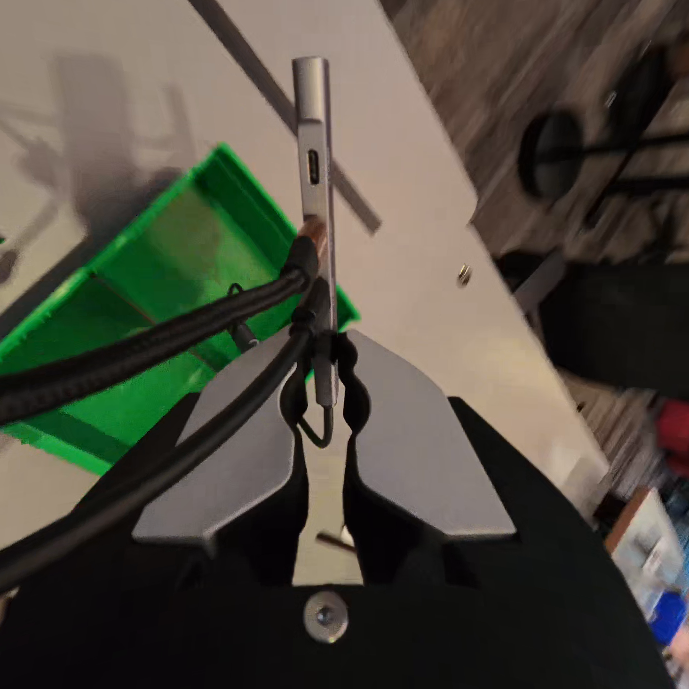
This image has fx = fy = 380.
Question: How far away does point x=662, y=577 sit from the point where this was shot? Measure in millimetres. Leave out the unit.
Answer: 1704

Question: How far away does point x=17, y=456 sit from the point where this was shot? Measure in millimetres. Leave out the unit.
Answer: 354

Question: How far away does point x=324, y=685 sit from the point where this was shot? Measure in millimetres. Leave out the unit.
Answer: 43

Question: How far away does point x=26, y=85 sit from the point where this was shot? Measure in millimetres. Leave out the unit.
Answer: 293

Question: How far away does point x=604, y=167 sit from the point where this was shot? Measure in millimetres. Leave out the unit.
Answer: 2053

